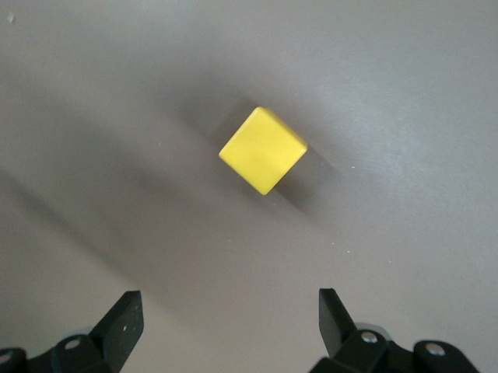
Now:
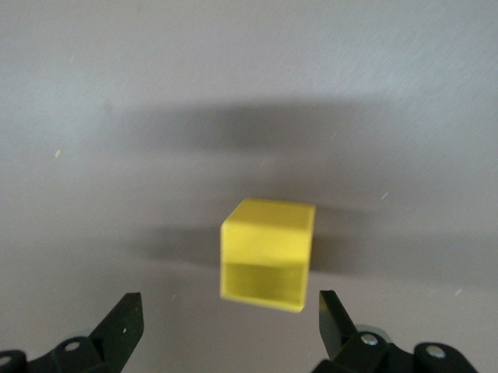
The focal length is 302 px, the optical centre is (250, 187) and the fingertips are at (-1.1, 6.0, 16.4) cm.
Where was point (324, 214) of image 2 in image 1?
[308, 154]
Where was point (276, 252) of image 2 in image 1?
[272, 151]
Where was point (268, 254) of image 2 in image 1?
[265, 150]
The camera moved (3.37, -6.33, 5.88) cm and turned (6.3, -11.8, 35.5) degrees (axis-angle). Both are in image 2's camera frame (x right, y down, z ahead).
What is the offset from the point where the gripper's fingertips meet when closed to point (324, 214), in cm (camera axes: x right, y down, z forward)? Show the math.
In image 1: (308, 154)
Lens distortion: small
Without the rotation = (308, 154) rotated by (-6.3, 11.8, -35.5) degrees = (349, 137)
Parallax in y = 137 - 214 = -77 px
Pixels from centre = 137 - 187 = -50 px
Depth = (focal length * move down - pixels from centre * move ahead) / parallax = (302 * (-6.33) - (-50) * 5.88) / (-77) = (-1911.66 - (-294)) / (-77) = -1617.66 / (-77) = 21.0 cm
Right of the camera = (x - centre x) * depth / focal length = (324 - 250) * 21.0 / 302 = 5.1 cm
Down from the camera = (y - centre y) * depth / focal length = (214 - 187) * 21.0 / 302 = 1.9 cm
From the fingertips = (right, down, depth) - fingertips = (5.1, 1.9, 21.0) - (-1.1, 6.0, 16.4) = (6.2, -4.1, 4.6) cm
Between the fingers? no
